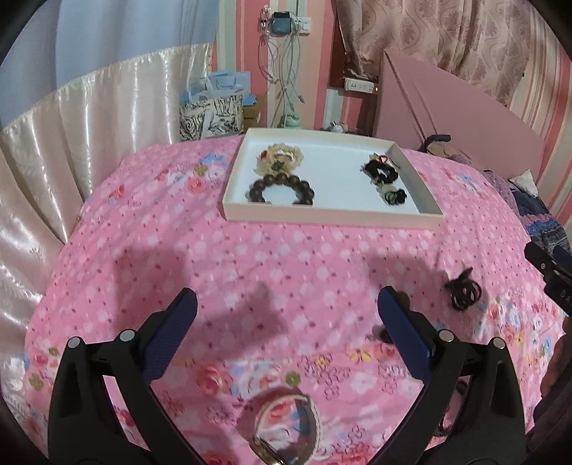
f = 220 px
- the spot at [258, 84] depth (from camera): 90 cm
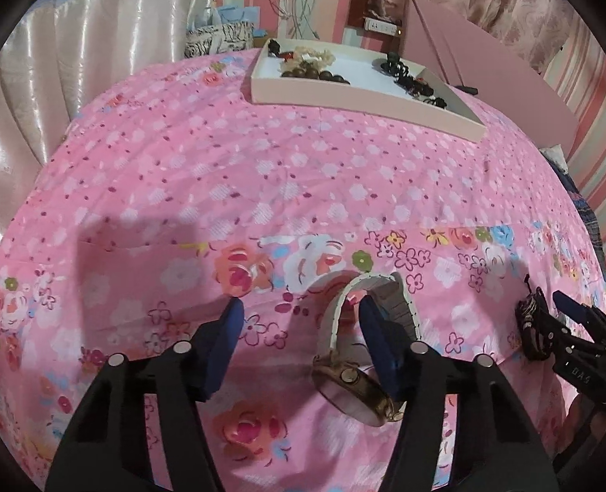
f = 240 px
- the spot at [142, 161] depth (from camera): 15 cm
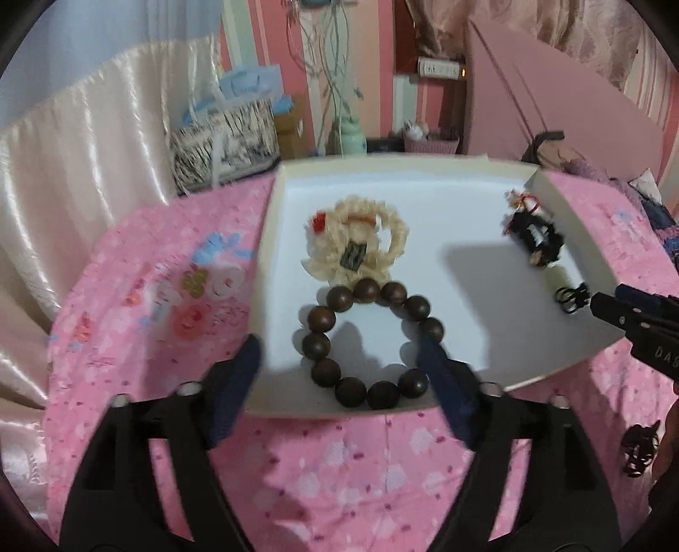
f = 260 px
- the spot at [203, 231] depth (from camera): 25 cm
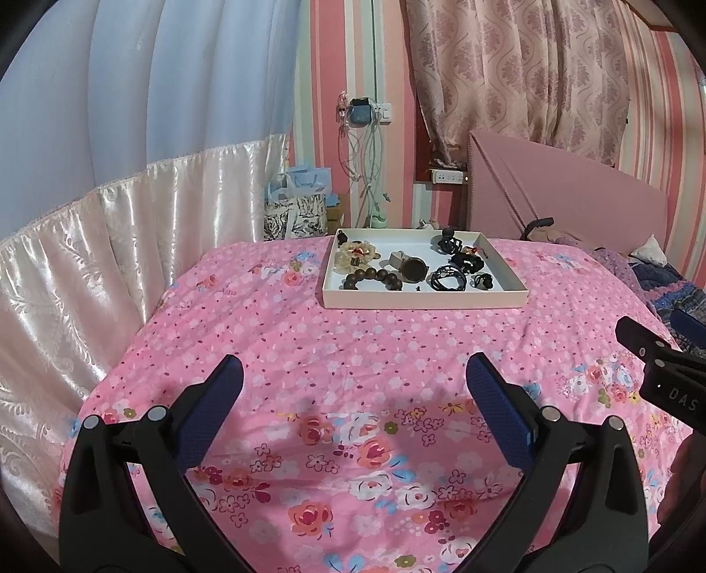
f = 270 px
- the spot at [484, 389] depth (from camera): 9 cm
